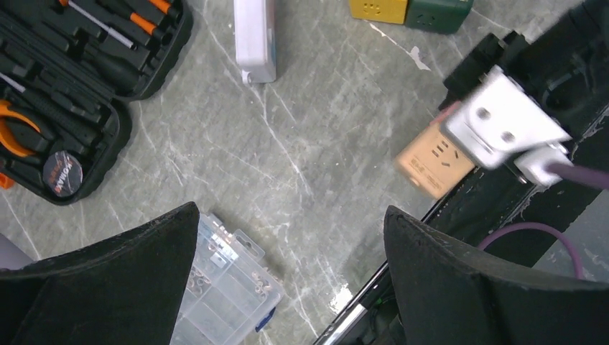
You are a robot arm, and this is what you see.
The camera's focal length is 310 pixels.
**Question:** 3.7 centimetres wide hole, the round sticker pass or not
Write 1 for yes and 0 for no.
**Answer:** 0

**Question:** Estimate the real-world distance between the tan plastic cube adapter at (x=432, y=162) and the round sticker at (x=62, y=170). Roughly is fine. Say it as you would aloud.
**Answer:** forty-two centimetres

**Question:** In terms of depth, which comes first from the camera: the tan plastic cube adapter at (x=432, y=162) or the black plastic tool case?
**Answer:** the tan plastic cube adapter

